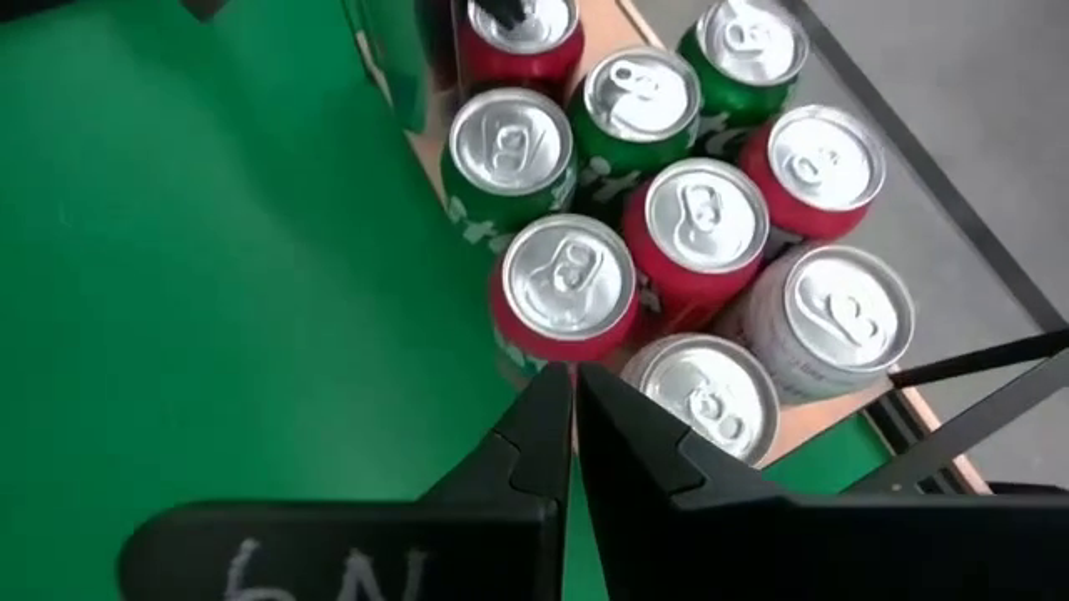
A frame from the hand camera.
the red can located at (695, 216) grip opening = 2.2 inches
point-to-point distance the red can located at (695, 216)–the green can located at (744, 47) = 3.6 inches
